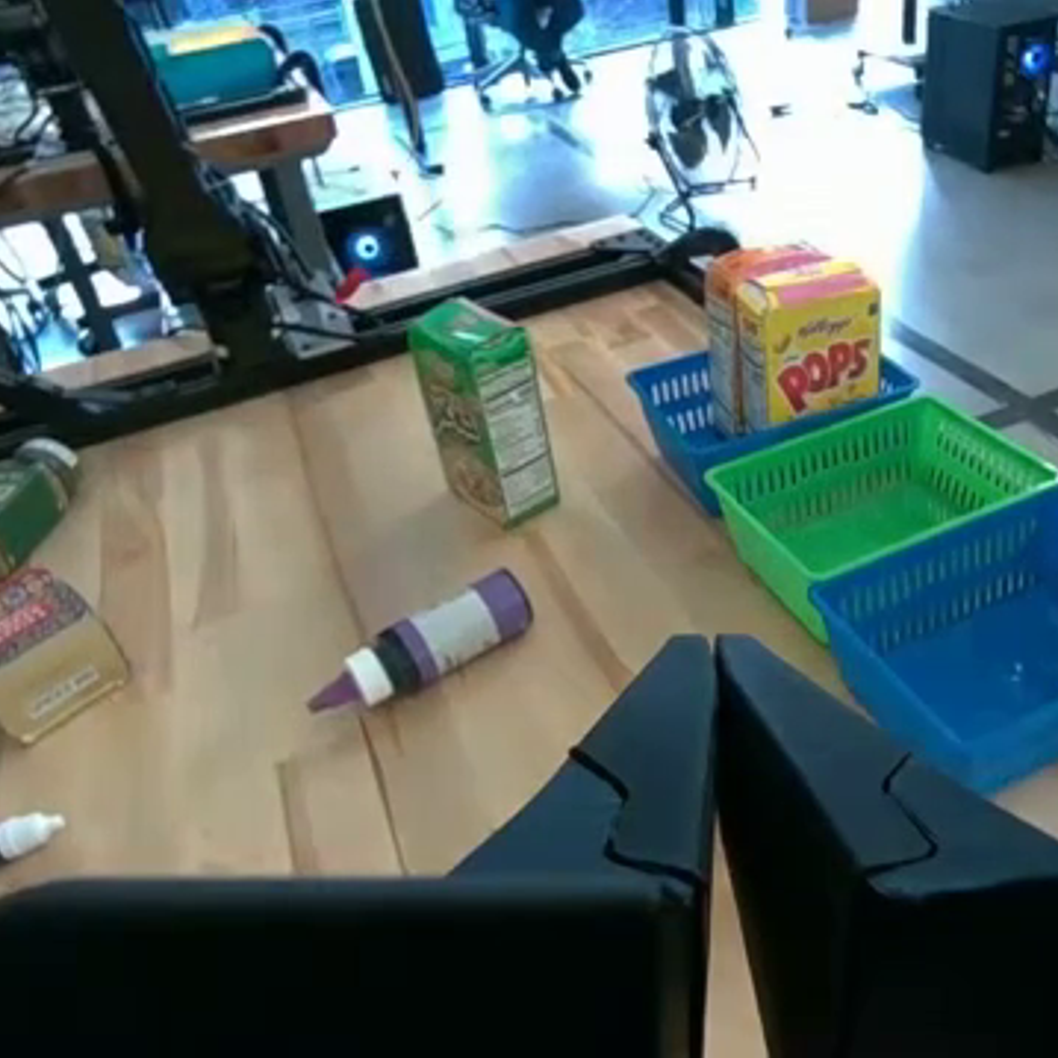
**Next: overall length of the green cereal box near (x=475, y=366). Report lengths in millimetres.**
139 mm

